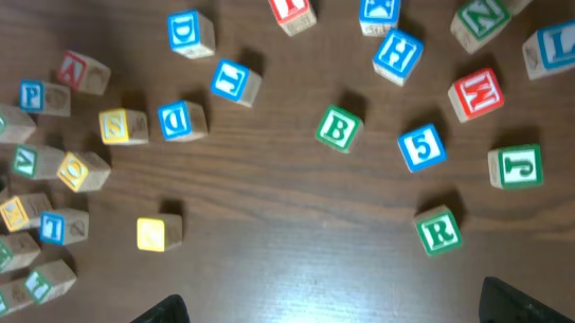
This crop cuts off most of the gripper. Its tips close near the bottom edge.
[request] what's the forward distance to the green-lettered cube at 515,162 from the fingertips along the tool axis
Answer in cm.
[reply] ~17.6 cm.
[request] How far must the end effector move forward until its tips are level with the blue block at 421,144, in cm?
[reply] ~19.2 cm.
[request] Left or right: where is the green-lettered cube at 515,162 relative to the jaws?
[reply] Right.
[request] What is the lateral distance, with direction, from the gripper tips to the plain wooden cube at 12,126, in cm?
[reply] 33.0 cm to the left.
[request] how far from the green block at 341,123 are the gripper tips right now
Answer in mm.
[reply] ~211 mm.
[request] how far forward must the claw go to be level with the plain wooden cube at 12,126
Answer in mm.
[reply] ~280 mm.
